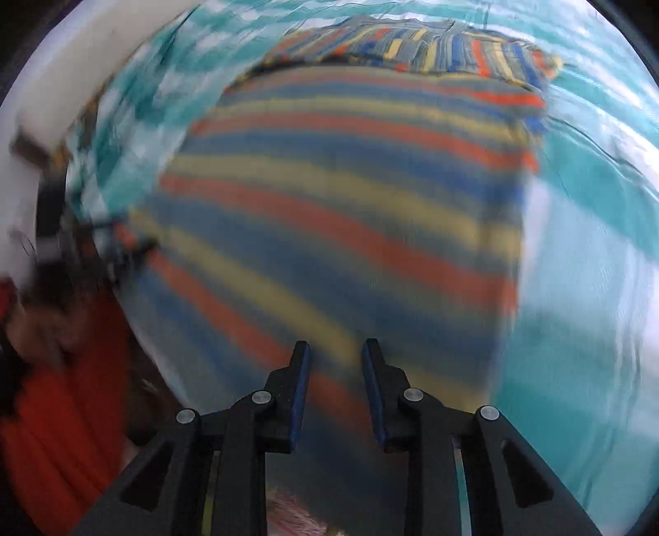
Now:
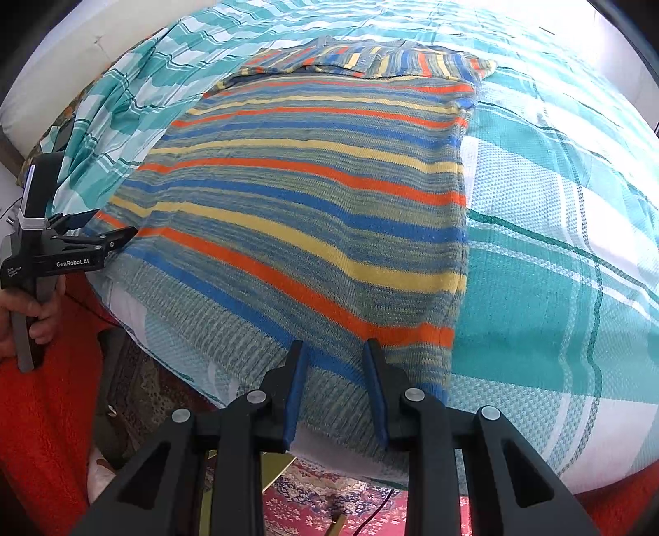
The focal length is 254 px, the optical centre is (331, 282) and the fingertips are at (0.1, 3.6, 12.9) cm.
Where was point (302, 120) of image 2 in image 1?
[332, 137]
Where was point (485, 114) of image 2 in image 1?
[557, 139]
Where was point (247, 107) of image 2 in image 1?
[270, 110]
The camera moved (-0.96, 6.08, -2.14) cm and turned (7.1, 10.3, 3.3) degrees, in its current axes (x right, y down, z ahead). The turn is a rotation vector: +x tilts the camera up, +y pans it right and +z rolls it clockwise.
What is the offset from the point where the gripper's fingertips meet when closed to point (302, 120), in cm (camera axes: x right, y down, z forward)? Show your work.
Same point in image 1: (332, 137)
Lens distortion: too large to triangulate
Estimated depth ~ 18.7 cm
Right of the camera ~ -2.5 cm
Down from the camera ~ -14.1 cm
From the fingertips = (right, down, depth) - fingertips = (-2.5, -14.1, 18.7) - (0.1, 3.6, 12.9) = (-2.6, -17.7, 5.8) cm
Between the fingers? no
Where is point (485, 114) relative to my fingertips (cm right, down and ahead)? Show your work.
Same point in image 1: (557, 139)
Lens distortion: too large to triangulate
Estimated depth ~ 16.3 cm
Right of the camera ~ 14.3 cm
Down from the camera ~ -15.6 cm
From the fingertips = (right, down, depth) - fingertips = (14.3, -15.6, 16.3) - (0.1, 3.6, 12.9) = (14.2, -19.2, 3.4) cm
Between the fingers? no
